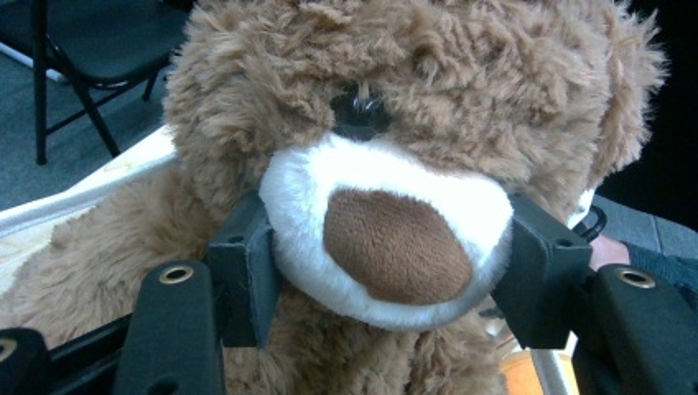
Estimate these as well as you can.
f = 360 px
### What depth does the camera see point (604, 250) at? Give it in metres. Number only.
0.367

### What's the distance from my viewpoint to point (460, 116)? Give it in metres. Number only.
0.081

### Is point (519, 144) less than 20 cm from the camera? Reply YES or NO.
YES.

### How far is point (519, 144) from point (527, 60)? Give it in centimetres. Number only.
1.9

